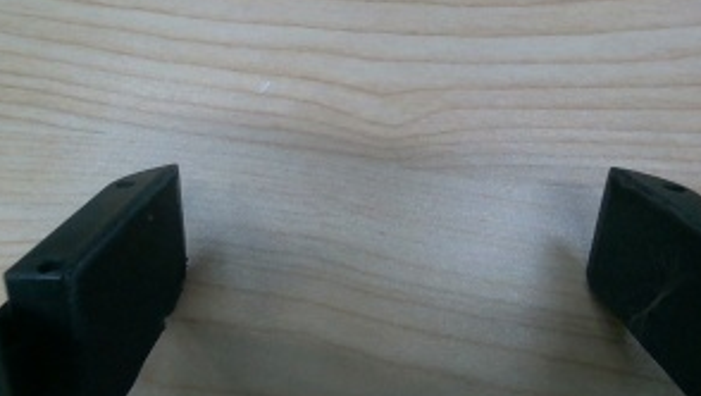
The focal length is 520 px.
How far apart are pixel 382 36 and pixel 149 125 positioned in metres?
0.06

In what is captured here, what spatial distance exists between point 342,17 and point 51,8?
7.7 cm

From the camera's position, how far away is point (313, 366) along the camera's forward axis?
9.8cm

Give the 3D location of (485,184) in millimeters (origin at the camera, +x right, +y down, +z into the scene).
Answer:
(29, -3, 113)

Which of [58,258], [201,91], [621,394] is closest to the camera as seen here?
[58,258]

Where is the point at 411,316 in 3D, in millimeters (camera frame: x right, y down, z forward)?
(12, 23, 101)

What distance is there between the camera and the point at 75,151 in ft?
0.38

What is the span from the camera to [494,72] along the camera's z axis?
0.411ft

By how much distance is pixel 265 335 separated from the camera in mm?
100

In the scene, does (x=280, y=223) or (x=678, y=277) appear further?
(x=280, y=223)

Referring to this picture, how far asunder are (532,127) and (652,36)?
44 mm

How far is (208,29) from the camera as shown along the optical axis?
0.426 ft

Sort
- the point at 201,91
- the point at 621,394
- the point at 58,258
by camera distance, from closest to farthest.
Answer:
the point at 58,258
the point at 621,394
the point at 201,91

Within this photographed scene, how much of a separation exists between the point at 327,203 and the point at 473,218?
31mm

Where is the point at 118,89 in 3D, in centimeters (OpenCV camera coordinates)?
(-5.6, -2.6, 12.2)

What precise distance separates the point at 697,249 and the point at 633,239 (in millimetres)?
12

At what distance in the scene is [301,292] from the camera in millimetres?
103

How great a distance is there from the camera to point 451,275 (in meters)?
0.10

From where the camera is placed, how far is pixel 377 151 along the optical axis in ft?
0.38

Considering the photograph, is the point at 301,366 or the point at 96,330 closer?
the point at 96,330

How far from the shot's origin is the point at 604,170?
114 millimetres

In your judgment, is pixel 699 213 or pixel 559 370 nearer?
pixel 699 213
